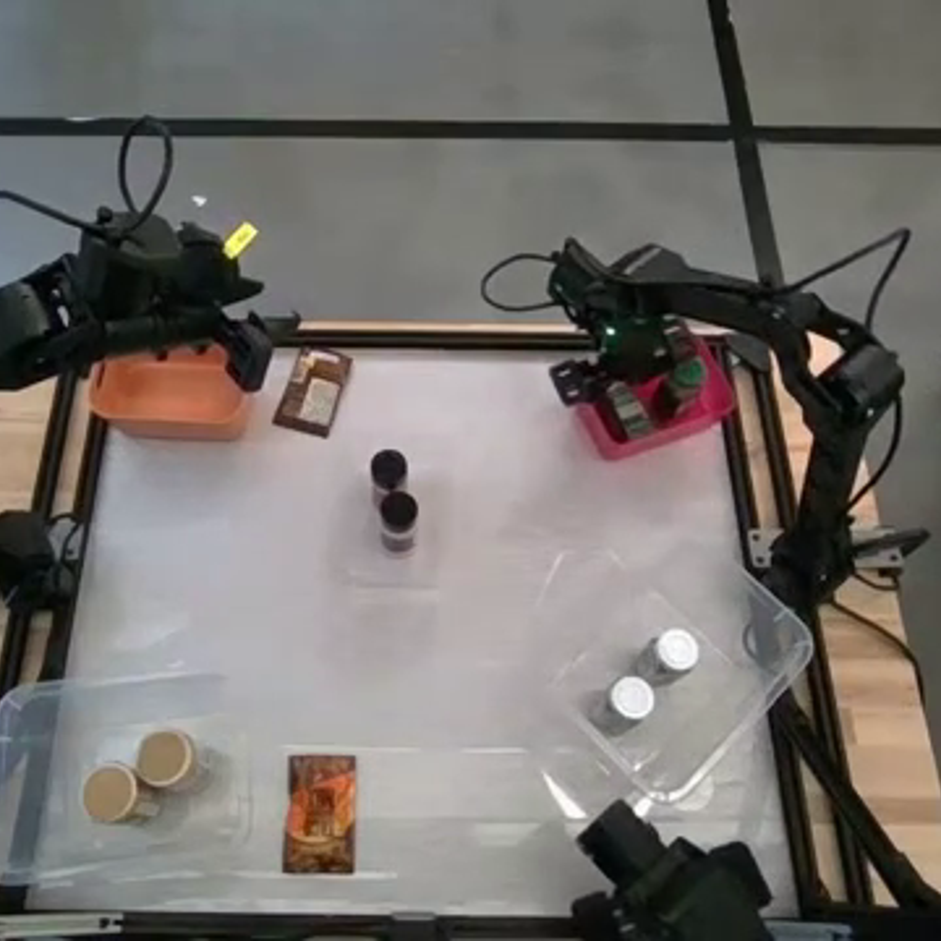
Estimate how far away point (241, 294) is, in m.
0.843
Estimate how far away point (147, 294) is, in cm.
67.3
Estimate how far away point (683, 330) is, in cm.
103.5
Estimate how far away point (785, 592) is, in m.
0.937
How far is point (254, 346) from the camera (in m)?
0.728
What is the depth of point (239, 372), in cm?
74.5
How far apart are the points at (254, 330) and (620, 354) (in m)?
0.460
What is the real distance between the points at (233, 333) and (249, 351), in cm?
2.6
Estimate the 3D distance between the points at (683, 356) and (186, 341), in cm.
61.3
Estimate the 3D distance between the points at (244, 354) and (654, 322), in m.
0.463
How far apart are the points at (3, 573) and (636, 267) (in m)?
0.753
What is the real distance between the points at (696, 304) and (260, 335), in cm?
42.7
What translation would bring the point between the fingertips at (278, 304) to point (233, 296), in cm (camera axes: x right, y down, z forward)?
-4.4, -0.7, -0.2
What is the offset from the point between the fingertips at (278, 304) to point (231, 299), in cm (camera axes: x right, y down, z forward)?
-4.7, -0.5, -0.2
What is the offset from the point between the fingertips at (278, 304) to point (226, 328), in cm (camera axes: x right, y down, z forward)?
-3.8, 3.6, -7.1
